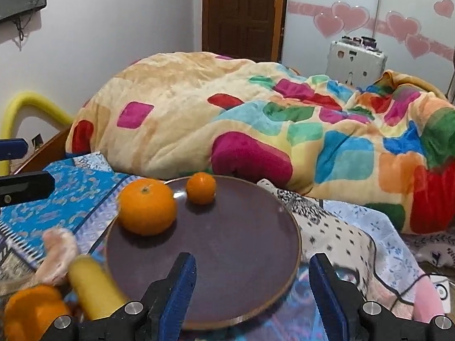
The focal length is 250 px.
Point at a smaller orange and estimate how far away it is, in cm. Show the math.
Position in the image: (202, 186)
Opposite edges: (198, 204), (203, 172)
Apparent size = √((203 − 198)² + (204 − 172)²) = 32 px
Physical size ≈ 3.7 cm
Depth = focal length × physical size / apparent size = 250 × 3.7 / 32 = 28.9 cm
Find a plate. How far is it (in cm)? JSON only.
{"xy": [243, 239], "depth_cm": 26.1}
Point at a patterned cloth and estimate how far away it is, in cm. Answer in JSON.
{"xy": [391, 148], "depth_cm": 50.2}
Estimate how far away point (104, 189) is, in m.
0.321
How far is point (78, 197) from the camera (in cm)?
30.3
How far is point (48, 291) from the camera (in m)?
0.168
